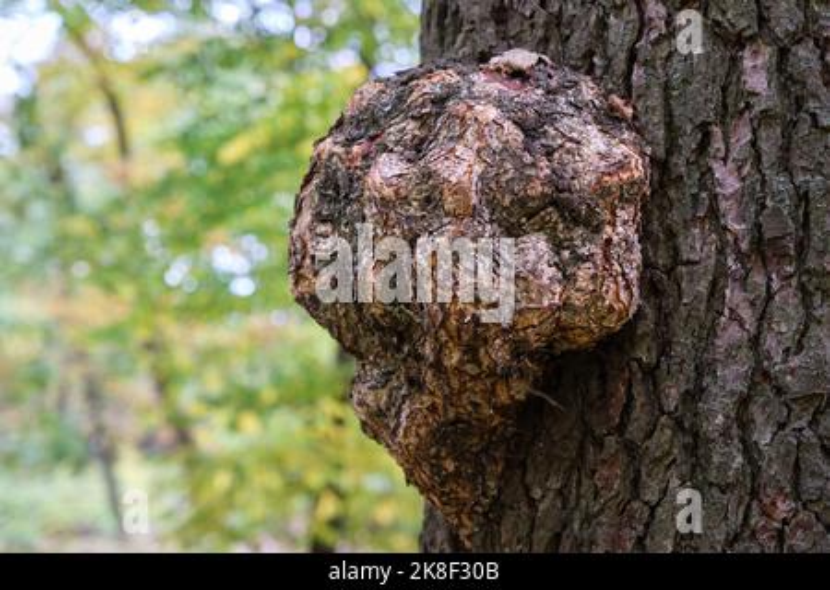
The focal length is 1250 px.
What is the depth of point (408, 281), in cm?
80.2
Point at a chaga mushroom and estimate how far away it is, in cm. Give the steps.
Location: (482, 227)
Edges: (412, 482), (519, 50)
Apparent size = √((519 - 412)² + (482 - 50)²) = 445 px
True size ≈ 29.0 cm
Distance = focal length × true size / apparent size = 1250 × 29.0 / 445 = 81.5 cm
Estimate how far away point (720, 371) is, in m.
0.83
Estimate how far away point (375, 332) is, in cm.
85.6
